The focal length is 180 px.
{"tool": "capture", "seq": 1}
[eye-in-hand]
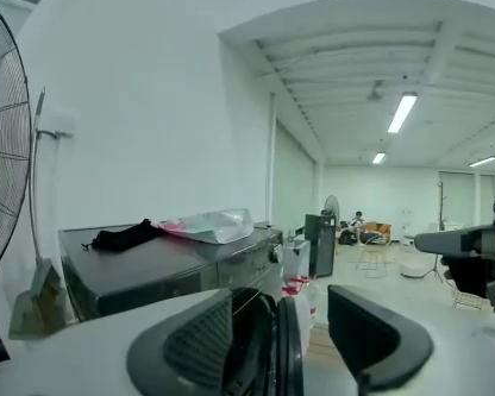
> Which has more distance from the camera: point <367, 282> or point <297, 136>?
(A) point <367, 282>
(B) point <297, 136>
B
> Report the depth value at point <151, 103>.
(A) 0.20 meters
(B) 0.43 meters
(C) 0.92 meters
C
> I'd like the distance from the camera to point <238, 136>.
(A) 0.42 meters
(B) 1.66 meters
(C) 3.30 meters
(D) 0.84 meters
B
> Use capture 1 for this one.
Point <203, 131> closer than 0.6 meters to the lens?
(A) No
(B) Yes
A
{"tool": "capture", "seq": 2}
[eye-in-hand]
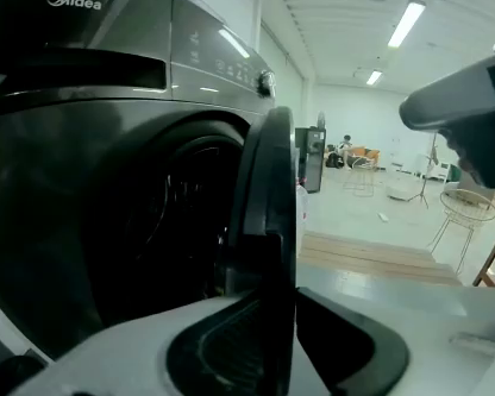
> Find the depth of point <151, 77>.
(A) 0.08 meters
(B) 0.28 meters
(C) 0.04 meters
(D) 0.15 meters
D
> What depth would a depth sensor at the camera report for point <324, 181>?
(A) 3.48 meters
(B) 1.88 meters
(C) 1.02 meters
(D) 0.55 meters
A
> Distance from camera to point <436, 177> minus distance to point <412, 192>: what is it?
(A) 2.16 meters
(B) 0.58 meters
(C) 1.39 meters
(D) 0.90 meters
C
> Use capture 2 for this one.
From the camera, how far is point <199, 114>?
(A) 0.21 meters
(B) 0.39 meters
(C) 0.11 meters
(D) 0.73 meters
A
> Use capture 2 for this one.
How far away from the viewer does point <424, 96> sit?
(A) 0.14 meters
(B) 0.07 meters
B
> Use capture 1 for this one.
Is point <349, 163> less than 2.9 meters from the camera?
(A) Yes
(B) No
B
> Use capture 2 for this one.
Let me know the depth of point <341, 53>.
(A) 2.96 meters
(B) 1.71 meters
A
